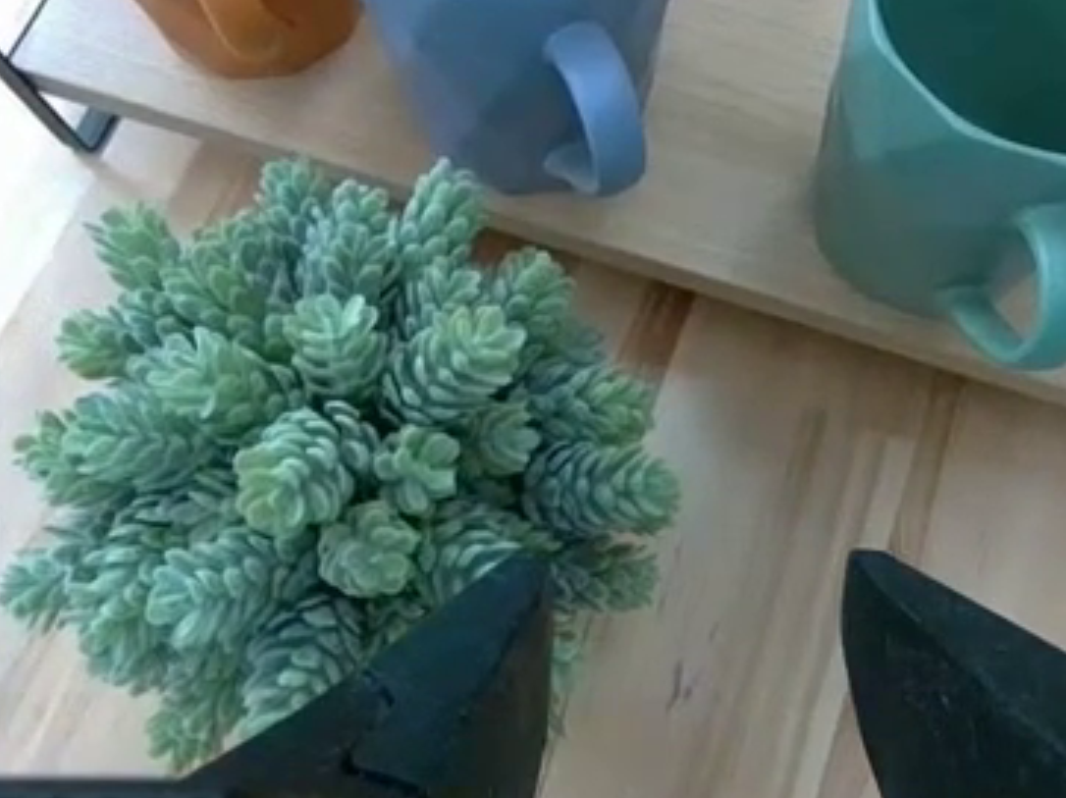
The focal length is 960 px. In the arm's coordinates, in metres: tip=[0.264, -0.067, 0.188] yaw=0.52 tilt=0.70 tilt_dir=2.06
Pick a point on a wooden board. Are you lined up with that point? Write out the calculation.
Wooden board: pixel (708, 231)
Where the gripper would land if lowered straight down: (642, 712)
Offset right in the image ≈ 0.019 m
Offset up in the image ≈ 0.139 m
Image right, in the arm's axes = (cos(yaw), sin(yaw)) = (cos(0.52), sin(0.52)) = (0.868, 0.497)
Image up, in the arm's axes = (-sin(yaw), cos(yaw)) = (-0.497, 0.868)
Move = offset right · image right + offset up · image up = 0.019 · (0.868, 0.497) + 0.139 · (-0.497, 0.868) = (-0.053, 0.130) m
Target = tip + move = (0.264, -0.067) + (-0.053, 0.130) = (0.211, 0.063) m
Length of the move = √((-0.053)² + 0.130²) = 0.140 m
Lined up (within 0.02 m)? 0.140 ≥ 0.02, so no
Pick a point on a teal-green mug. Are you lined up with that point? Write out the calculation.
Teal-green mug: pixel (1052, 48)
Where the gripper would land if lowered straight down: (642, 712)
Offset right in the image ≈ 0.110 m
Offset up in the image ≈ 0.168 m
Image right, in the arm's axes = (cos(yaw), sin(yaw)) = (cos(0.52), sin(0.52)) = (0.868, 0.497)
Image up, in the arm's axes = (-sin(yaw), cos(yaw)) = (-0.497, 0.868)
Move = offset right · image right + offset up · image up = 0.110 · (0.868, 0.497) + 0.168 · (-0.497, 0.868) = (0.012, 0.200) m
Target = tip + move = (0.264, -0.067) + (0.012, 0.200) = (0.276, 0.133) m
Length of the move = √(0.012² + 0.200²) = 0.200 m
Lined up (within 0.02 m)? 0.200 ≥ 0.02, so no
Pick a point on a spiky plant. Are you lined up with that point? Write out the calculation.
Spiky plant: pixel (360, 425)
Where the gripper would land if lowered straight down: (642, 712)
Offset right in the image ≈ -0.060 m
Offset up in the image ≈ 0.045 m
Image right, in the arm's axes = (cos(yaw), sin(yaw)) = (cos(0.52), sin(0.52)) = (0.868, 0.497)
Image up, in the arm's axes = (-sin(yaw), cos(yaw)) = (-0.497, 0.868)
Move = offset right · image right + offset up · image up = -0.060 · (0.868, 0.497) + 0.045 · (-0.497, 0.868) = (-0.074, 0.009) m
Target = tip + move = (0.264, -0.067) + (-0.074, 0.009) = (0.190, -0.058) m
Length of the move = √((-0.074)² + 0.009²) = 0.075 m
Lined up (within 0.02 m)? 0.075 ≥ 0.02, so no
